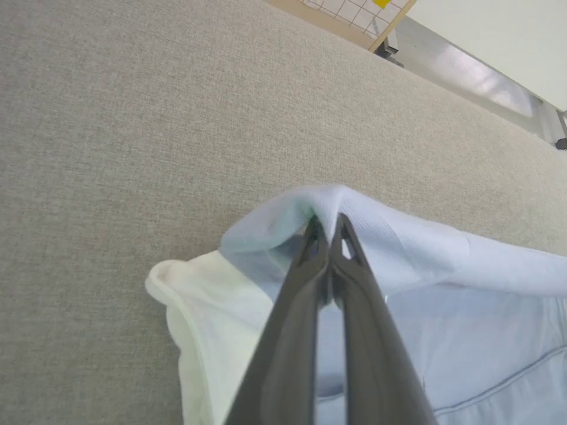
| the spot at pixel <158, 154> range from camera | 20.8 cm |
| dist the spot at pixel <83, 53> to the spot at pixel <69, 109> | 4.6 cm |
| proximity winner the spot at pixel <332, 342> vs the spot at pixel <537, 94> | The spot at pixel <332, 342> |
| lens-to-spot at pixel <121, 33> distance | 22.4 cm |
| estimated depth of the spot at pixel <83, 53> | 21.0 cm |
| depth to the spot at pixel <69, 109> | 19.7 cm |
